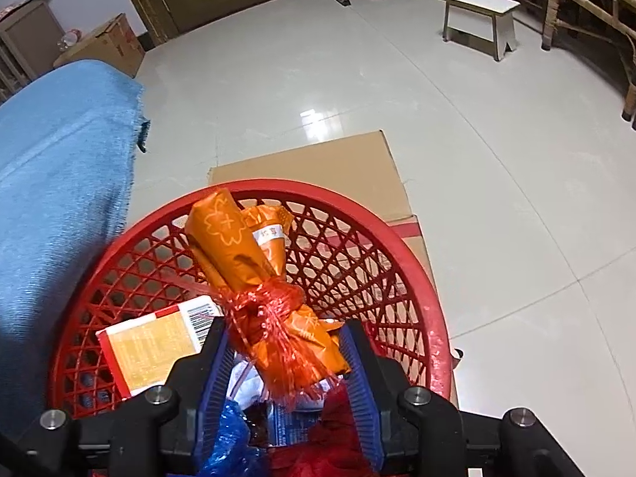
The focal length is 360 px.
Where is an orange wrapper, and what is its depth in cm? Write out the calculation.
Pixel: (274, 327)
Edge pixels: (210, 194), (307, 388)
Span in pixels = sqrt((307 - 210)^2 + (388 - 194)^2) = 217 px
Physical span ≈ 6.9 cm
Distance = focal length * physical span / span in pixels = 360 * 6.9 / 217 = 11.4 cm
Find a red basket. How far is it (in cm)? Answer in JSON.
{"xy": [352, 266], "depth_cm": 22.9}
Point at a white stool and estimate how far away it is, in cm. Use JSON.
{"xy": [483, 14], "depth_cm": 104.6}
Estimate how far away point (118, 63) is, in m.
1.907
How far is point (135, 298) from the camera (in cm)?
26.0
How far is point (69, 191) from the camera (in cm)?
23.4
